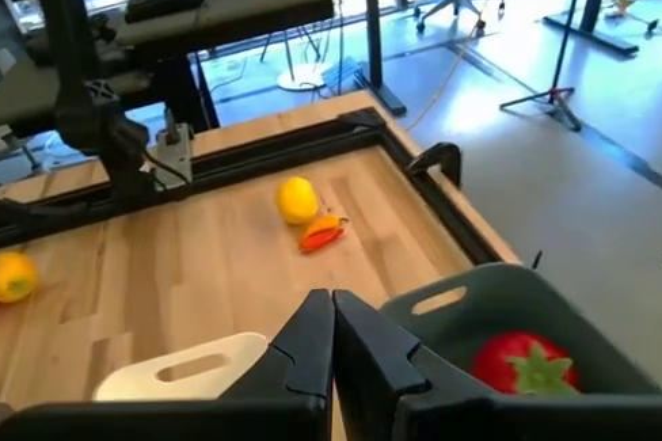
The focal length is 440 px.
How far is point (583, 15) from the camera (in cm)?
288.2
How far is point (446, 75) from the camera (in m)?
2.77
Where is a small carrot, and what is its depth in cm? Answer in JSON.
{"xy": [322, 238], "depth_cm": 51.3}
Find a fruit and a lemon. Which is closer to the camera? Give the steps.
Fruit: at (521, 365), depth ≈ 29.7 cm
Lemon: at (295, 196), depth ≈ 53.0 cm
Comparison: 29.7 < 53.0
Answer: fruit
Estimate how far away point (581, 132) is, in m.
2.10
